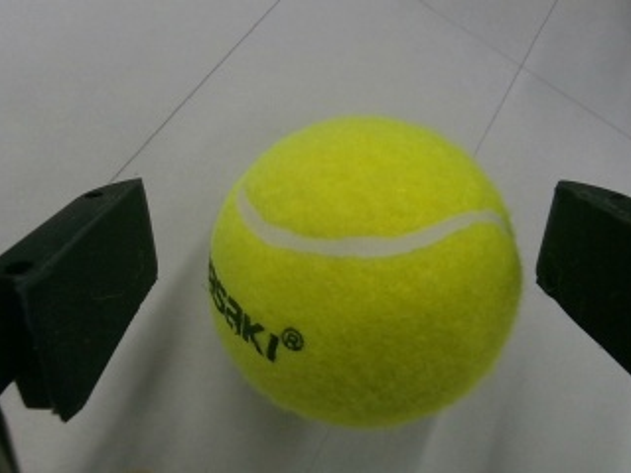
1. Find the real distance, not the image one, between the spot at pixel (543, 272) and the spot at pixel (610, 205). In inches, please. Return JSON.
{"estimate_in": 0.8}
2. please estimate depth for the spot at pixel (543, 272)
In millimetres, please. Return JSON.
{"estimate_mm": 91}
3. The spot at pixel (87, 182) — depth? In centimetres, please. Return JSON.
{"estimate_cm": 12.6}
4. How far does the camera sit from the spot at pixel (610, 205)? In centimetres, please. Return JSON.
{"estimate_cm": 7.6}
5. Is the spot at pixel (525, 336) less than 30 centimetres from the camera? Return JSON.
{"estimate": true}
